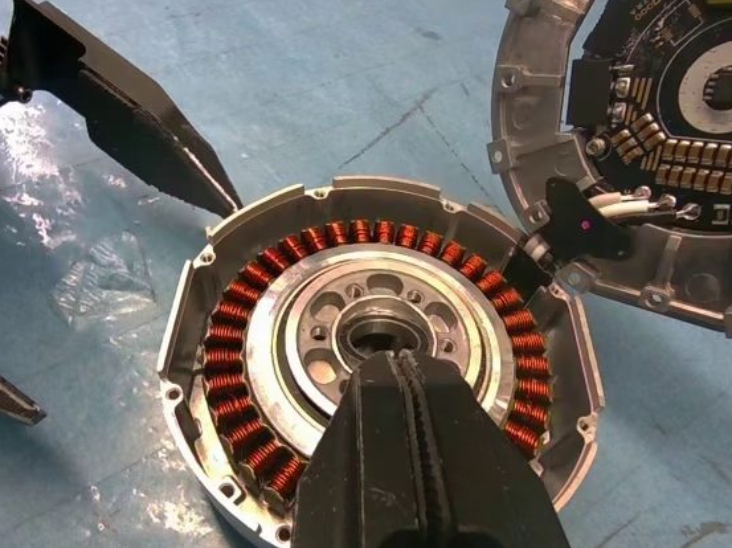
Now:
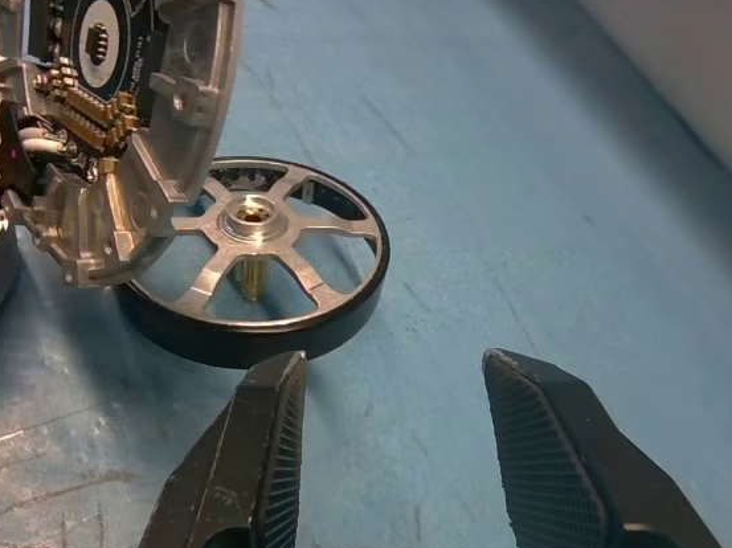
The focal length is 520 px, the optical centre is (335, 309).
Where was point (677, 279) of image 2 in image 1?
out of view
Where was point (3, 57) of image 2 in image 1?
[526, 137]
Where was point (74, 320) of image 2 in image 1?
hidden
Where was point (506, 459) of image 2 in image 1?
on the gripper
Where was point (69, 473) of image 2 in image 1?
[670, 531]
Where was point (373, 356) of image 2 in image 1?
out of view
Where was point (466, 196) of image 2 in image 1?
out of view
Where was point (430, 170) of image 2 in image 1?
out of view
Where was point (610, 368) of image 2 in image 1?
out of view
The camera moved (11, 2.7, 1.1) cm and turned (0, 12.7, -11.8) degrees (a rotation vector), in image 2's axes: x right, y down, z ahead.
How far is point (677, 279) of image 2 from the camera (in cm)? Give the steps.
In image 1: out of view, so can't triangulate
Depth by eye ≈ 30.4 cm
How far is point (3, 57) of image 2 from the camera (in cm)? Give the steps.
In image 1: (526, 137)
Lens distortion: small
Corrected for the turn = (526, 137) rotated by (0, -12.7, 11.8) degrees = (433, 176)
Disparity in x = 433 - 3 = 430 px
Pixels from centre = 433 - 335 = 98 px
Depth = (focal length · move right - pixels from centre · move ahead) / disparity = (520 · 11 - 98 · 1.1) / 430 = (5720 - 107.8) / 430 = 5612.2 / 430 = 13.1 cm
